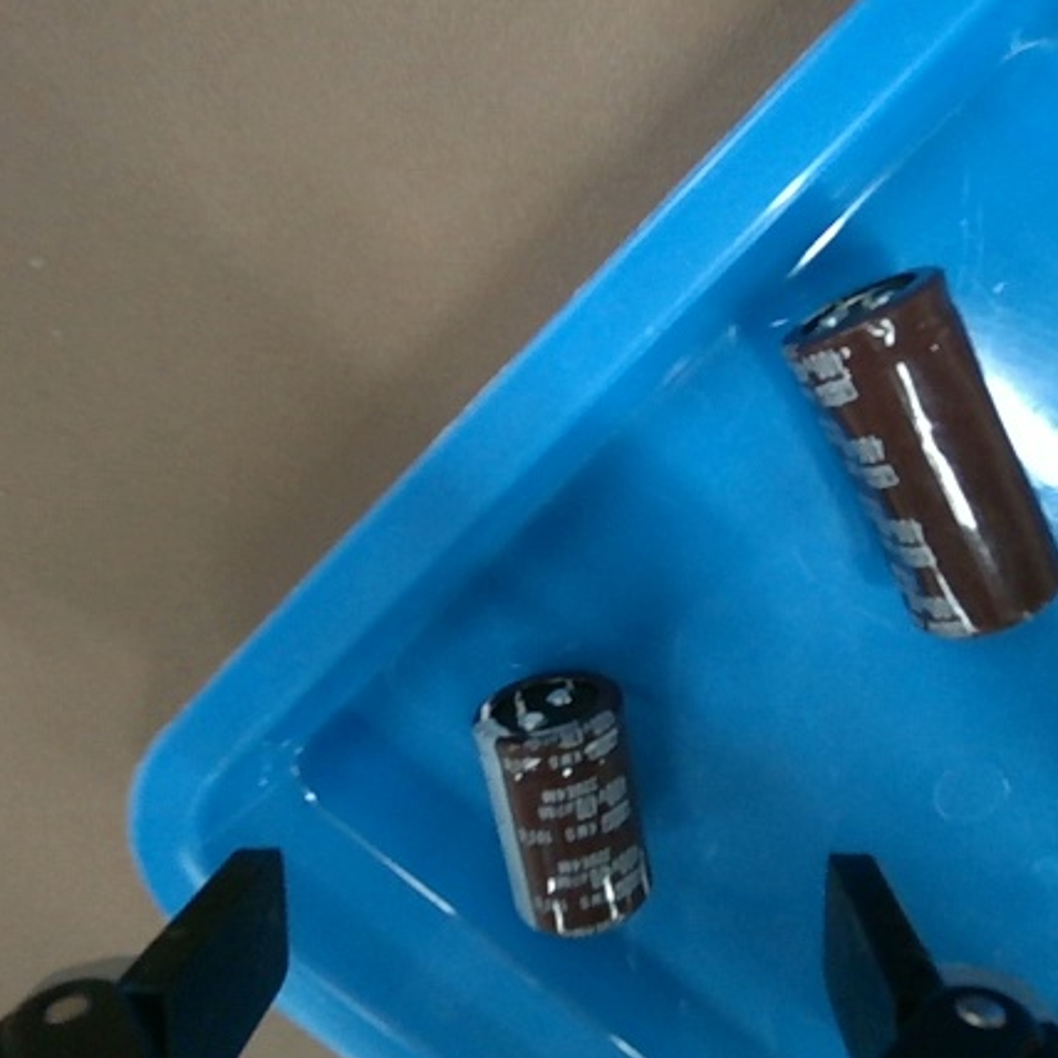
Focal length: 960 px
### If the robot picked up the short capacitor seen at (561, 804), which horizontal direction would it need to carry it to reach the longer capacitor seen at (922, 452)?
right

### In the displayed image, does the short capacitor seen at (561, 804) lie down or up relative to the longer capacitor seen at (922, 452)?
down

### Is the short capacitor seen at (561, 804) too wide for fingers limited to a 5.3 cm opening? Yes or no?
no

